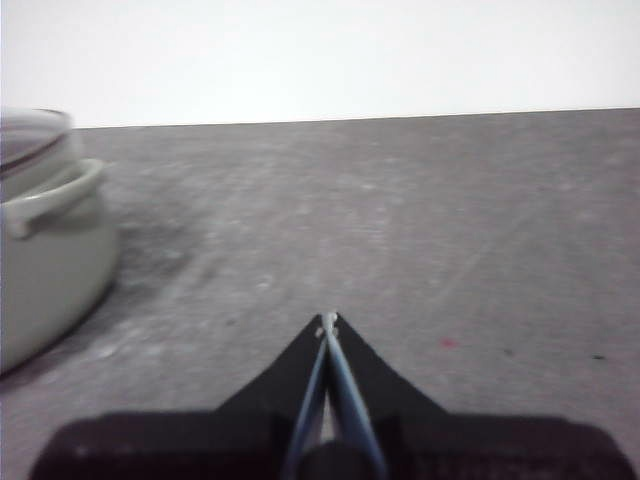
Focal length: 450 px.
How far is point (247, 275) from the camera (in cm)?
39.6
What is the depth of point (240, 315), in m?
0.348
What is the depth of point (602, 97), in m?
0.686
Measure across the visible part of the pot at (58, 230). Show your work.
Physical span ≈ 17.5 cm
Opposite edges: (58, 336), (59, 112)
Apparent span = √((59 - 58)² + (336 - 112)²) = 224 px
